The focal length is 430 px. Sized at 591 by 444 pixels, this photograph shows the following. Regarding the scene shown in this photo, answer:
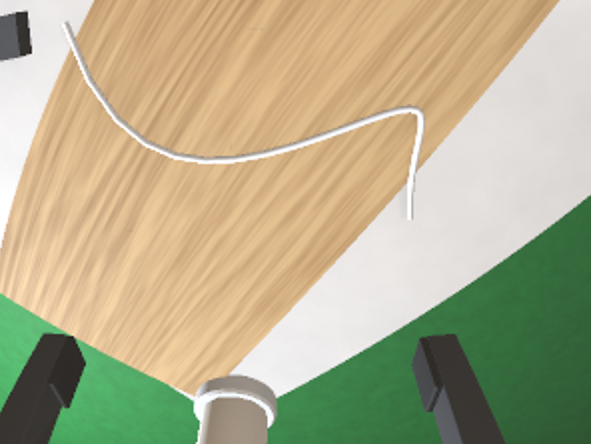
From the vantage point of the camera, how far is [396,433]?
1741 millimetres

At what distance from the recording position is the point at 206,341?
39.6 centimetres

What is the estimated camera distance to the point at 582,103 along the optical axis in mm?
284

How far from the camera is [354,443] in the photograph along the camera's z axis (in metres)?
1.77

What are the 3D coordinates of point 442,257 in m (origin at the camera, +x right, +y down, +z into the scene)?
(0.127, 0.030, 0.355)

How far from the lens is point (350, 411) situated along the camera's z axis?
1636 mm

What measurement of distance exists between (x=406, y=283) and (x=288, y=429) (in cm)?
157.4

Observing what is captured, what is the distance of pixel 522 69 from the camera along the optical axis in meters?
0.27

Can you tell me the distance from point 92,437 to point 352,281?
2.04 meters

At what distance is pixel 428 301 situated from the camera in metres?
0.38

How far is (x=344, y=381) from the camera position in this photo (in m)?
1.53

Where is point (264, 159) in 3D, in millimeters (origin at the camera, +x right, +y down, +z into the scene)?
(-22, -45, 306)
